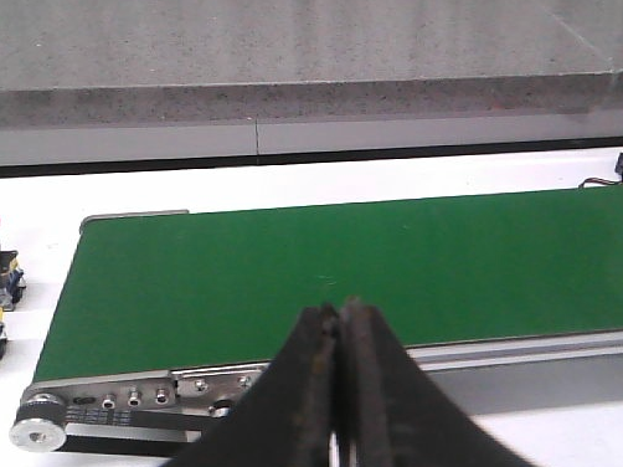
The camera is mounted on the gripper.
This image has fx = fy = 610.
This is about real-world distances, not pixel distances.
[request] Tell me the distance between pixel column 523, row 421 and pixel column 220, row 147.
[reply] 39.9 centimetres
[request] Please estimate how far pixel column 333, row 401 lies from pixel column 621, row 147.
[reply] 69.7 centimetres
[request] camera-to-pixel column 621, row 147 minus camera-to-pixel column 291, row 297?
[reply] 28.8 centimetres
[request] how far is it pixel column 442, row 103 to pixel column 291, row 297
[reply] 32.1 centimetres
[request] Camera distance of pixel column 333, row 401?
[reply] 9.6 centimetres
[request] So which is further, pixel column 220, row 147 or pixel column 523, row 421?
[reply] Pixel column 220, row 147
